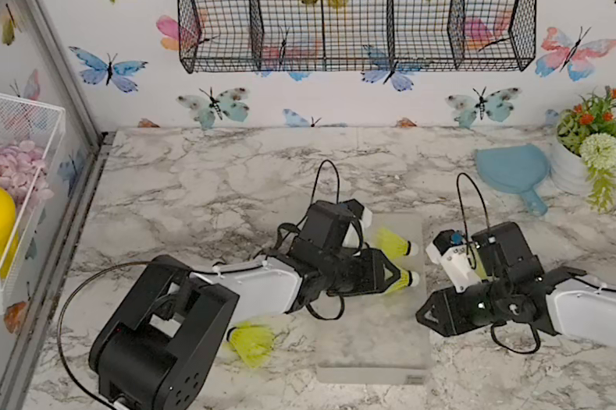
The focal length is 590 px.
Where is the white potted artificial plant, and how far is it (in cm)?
(592, 137), 101.9 cm
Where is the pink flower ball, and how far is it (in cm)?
(20, 167), 70.5 cm
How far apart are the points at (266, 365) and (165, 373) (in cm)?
42.7
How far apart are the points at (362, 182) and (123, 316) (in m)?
0.683
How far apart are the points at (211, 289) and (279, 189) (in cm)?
61.1
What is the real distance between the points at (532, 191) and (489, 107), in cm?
21.3
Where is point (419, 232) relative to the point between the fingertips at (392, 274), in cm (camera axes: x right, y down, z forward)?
5.1, -6.6, 5.0
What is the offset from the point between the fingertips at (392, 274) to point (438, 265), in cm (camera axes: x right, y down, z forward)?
6.0, -2.7, -9.7
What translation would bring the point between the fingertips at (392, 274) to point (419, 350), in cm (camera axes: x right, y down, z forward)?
4.1, 11.6, -2.9
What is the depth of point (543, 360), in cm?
92.6
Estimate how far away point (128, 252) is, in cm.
106.0
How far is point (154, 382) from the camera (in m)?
0.512
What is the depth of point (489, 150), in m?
1.220
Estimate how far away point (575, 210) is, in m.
1.119
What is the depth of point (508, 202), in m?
1.125
